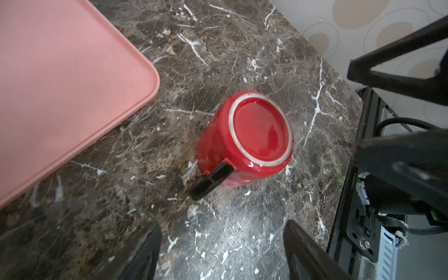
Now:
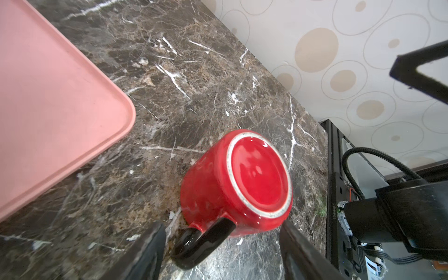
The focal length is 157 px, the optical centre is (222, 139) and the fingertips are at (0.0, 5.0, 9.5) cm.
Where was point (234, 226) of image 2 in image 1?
[233, 170]
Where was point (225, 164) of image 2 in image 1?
[227, 120]
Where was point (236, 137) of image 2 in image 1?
[241, 97]
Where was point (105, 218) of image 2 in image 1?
[141, 161]
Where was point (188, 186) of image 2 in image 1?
[202, 142]
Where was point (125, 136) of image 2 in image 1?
[152, 100]
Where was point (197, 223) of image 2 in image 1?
[209, 170]
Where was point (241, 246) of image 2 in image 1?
[248, 196]
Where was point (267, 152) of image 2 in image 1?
[271, 112]
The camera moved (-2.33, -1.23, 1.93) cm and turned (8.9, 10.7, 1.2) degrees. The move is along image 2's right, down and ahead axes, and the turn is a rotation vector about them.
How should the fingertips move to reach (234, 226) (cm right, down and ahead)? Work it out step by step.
Same point in image 1: (233, 170)
Lens distortion: small
With the camera's turn undone = (233, 170) rotated by (-8.9, -10.7, -1.2) degrees = (204, 197)
Shift in x = 204 − 234 = -30 px
Pixels from centre = 204 − 222 = -18 px
Depth = (focal length × move right − pixels from centre × move ahead) ÷ shift = (157 × (-2.33) − (-18) × 1.93) ÷ (-30) = (-365.81 − (-34.74)) ÷ (-30) = -331.07 ÷ (-30) = 11.0 cm
Right of the camera ≈ 0.9 cm
Down from the camera ≈ 5.7 cm
Offset = (right, down, depth) − fingertips = (0.9, 5.7, 11.0) − (0.0, 5.0, 9.5) = (0.9, 0.7, 1.5) cm
Between the fingers? maybe
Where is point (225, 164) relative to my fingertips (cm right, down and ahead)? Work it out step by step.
Same point in image 1: (227, 120)
Lens distortion: small
With the camera's turn undone = (227, 120) rotated by (-8.9, -10.7, -1.2) degrees = (197, 145)
Shift in x = 197 − 225 = -28 px
Pixels from centre = 197 − 222 = -25 px
Depth = (focal length × move right − pixels from centre × move ahead) ÷ shift = (157 × (-2.33) − (-25) × 1.93) ÷ (-28) = (-365.81 − (-48.25)) ÷ (-28) = -317.56 ÷ (-28) = 11.3 cm
Right of the camera = (x − centre x) × depth ÷ focal length = (225 − 222) × 11.3 ÷ 157 = 0.2 cm
Down from the camera = (y − centre y) × depth ÷ focal length = (164 − 139) × 11.3 ÷ 157 = 1.8 cm
Offset = (right, down, depth) − fingertips = (0.2, 1.8, 11.3) − (0.0, 5.0, 9.5) = (0.2, -3.2, 1.8) cm
Between the fingers? no
